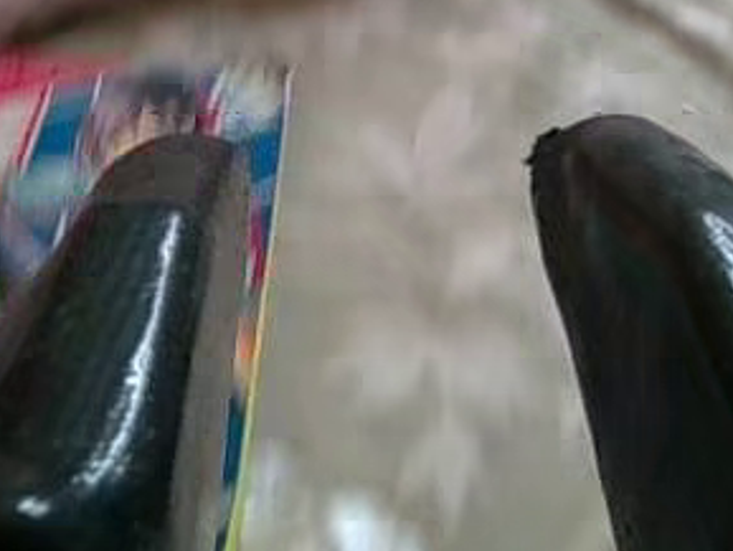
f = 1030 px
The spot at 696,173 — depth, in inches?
It's roughly 3.1 in from the lens.
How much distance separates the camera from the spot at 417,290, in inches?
14.5 in, roughly.
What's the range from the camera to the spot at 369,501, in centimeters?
It's roughly 32.1 cm from the lens.
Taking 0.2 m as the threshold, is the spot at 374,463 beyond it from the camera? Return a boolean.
True
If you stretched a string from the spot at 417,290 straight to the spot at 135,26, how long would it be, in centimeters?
Just about 17.9 cm.
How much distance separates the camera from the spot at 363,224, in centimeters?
About 38.3 cm from the camera.
